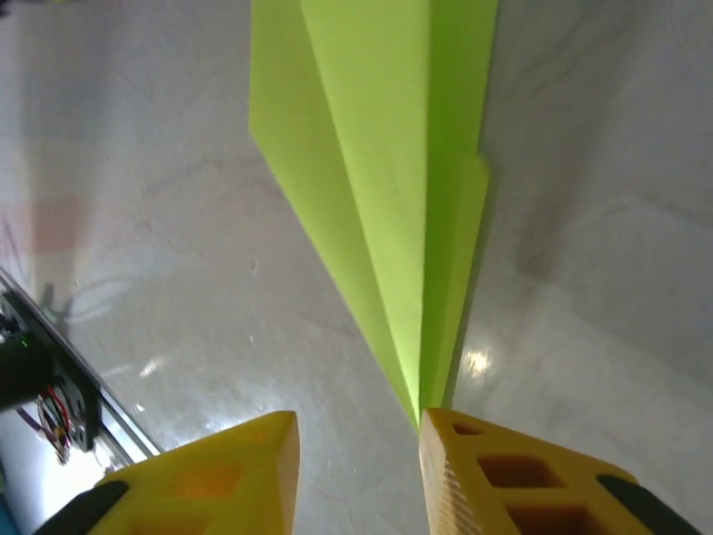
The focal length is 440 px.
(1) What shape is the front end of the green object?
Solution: It narrows to a sharp point.
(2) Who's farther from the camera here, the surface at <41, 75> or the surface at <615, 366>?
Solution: Of the surface at <41, 75> and the surface at <615, 366>, the more remote from the camera is the surface at <41, 75>.
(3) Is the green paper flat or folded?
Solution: It is folded.
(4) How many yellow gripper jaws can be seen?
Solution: Two jaws.
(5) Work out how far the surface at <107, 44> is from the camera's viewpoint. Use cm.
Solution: In this image, the depth of the surface at <107, 44> is roughly 22.9 centimetres.
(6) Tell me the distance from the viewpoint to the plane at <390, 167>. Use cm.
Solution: The plane at <390, 167> sits 13.4 centimetres from the camera.
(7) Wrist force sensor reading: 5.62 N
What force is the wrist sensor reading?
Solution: The wrist force sensor reads 5.62 N.
